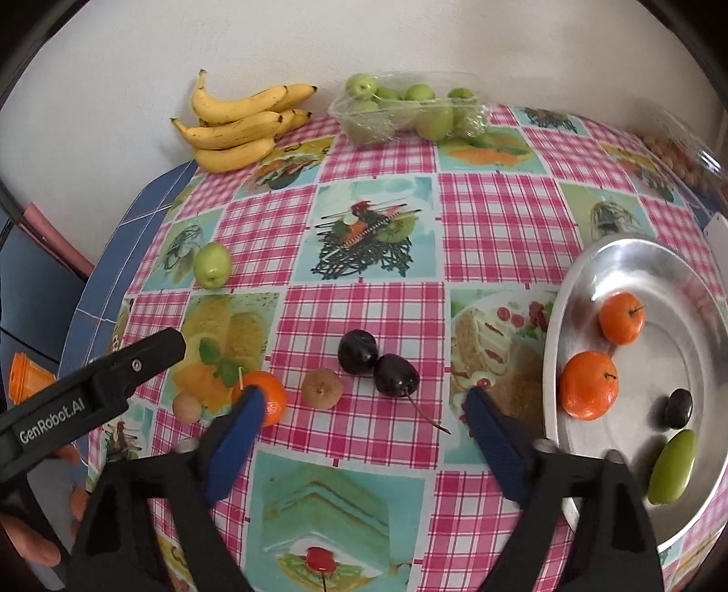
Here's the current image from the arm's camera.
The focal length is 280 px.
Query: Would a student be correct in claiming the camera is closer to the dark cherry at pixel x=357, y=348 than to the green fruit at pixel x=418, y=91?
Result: yes
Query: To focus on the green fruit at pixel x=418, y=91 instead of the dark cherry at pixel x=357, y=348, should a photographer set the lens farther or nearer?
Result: farther
